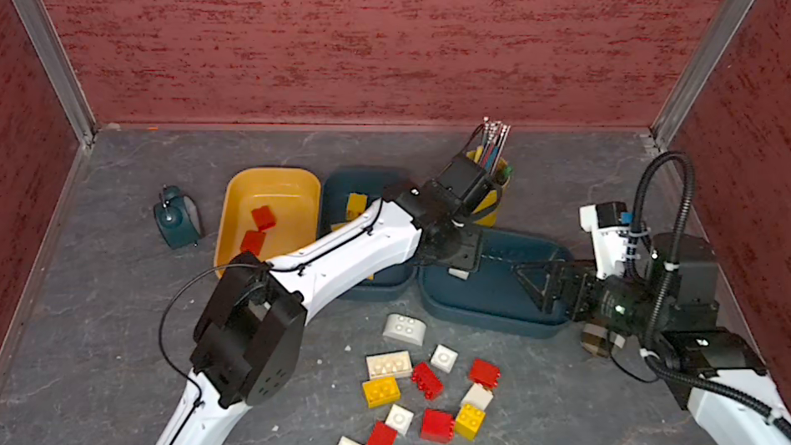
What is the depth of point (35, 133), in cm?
110.2
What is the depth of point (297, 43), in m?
1.12
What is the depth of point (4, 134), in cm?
99.4
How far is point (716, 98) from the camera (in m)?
1.13
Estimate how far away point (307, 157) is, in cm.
120.7
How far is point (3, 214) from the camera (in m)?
0.99
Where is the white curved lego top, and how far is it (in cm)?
(398, 326), 94.4 cm
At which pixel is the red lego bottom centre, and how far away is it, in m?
(380, 439), 0.840 m
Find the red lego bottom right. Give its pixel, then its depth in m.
(435, 425), 0.861 m
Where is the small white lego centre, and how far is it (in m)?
(399, 417), 0.863 m
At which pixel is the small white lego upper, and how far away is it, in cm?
(442, 356), 92.7 cm
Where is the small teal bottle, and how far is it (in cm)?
(177, 217), 99.8 cm
